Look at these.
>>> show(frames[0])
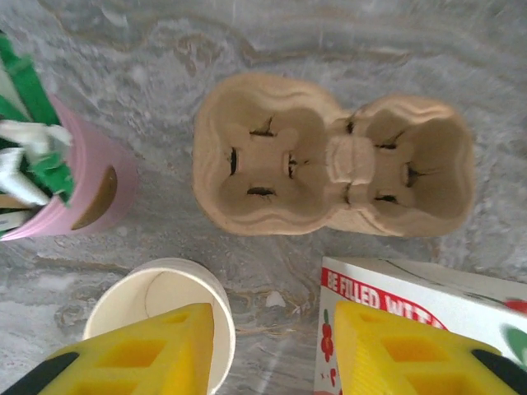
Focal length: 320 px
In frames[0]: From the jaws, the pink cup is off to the left as seen in the photo.
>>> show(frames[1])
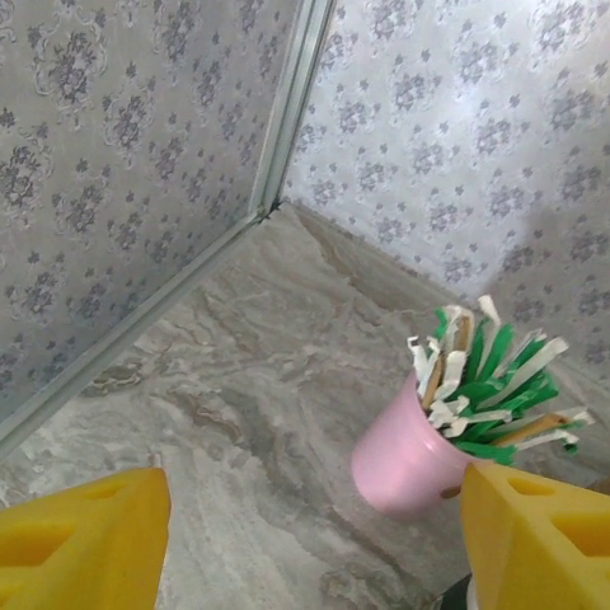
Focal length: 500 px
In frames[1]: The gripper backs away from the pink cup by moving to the left.
